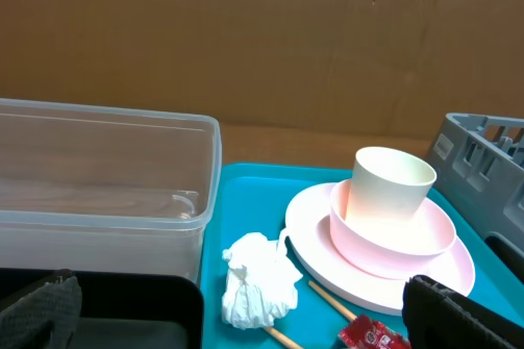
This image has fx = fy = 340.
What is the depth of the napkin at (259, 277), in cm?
25.9
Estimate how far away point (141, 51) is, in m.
0.548
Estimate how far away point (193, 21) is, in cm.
52.6
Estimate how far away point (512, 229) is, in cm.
34.4
